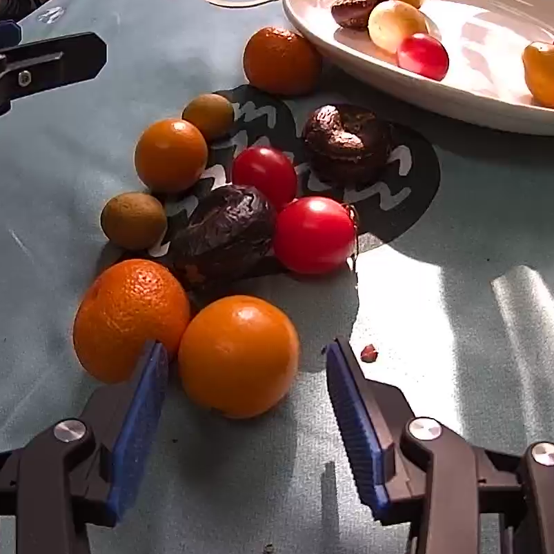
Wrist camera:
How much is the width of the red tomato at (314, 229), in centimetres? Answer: 3.0 cm
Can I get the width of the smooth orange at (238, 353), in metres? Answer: 0.036 m
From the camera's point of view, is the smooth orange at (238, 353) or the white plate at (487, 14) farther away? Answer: The white plate
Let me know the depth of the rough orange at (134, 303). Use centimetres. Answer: 12.7 cm
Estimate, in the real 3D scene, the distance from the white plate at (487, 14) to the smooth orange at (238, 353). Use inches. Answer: 13.3 in
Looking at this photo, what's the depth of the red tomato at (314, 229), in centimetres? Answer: 15.3 cm
